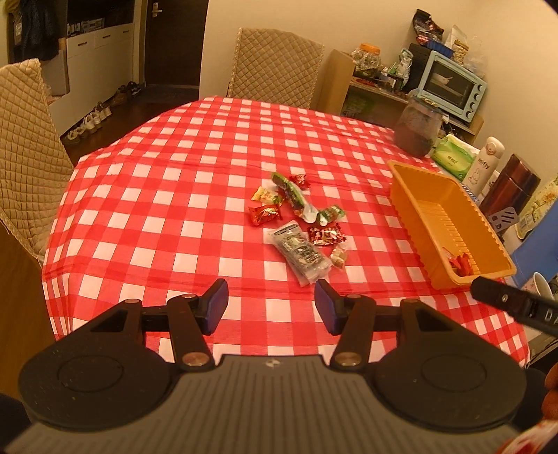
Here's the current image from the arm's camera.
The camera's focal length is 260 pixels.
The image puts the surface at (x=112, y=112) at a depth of 2.102 m.
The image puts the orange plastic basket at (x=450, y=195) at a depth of 0.484 m.
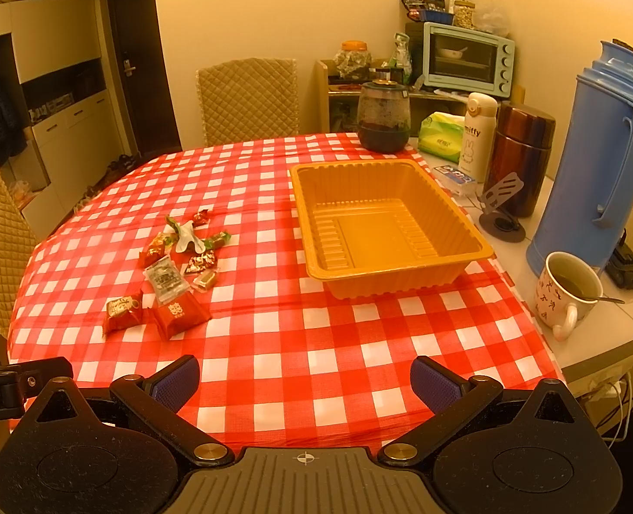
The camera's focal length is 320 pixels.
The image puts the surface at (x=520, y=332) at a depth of 0.318 m.
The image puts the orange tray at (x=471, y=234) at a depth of 0.365 m.
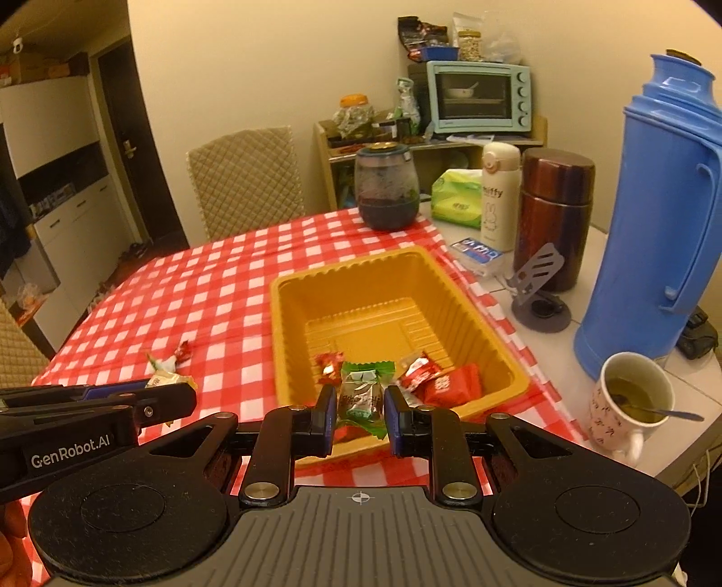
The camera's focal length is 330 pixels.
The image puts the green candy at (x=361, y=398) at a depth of 0.137 m.
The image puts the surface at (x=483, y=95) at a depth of 1.065 m.
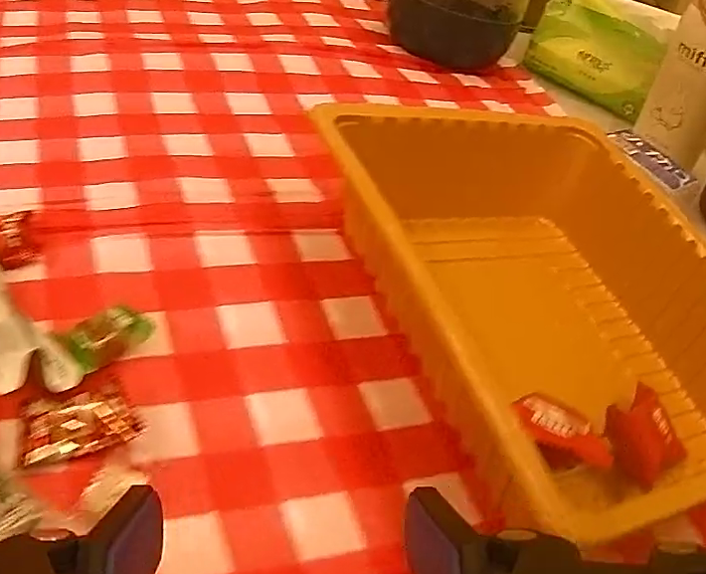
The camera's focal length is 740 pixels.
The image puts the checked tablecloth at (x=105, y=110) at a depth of 0.473 m.
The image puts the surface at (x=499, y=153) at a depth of 0.457 m.
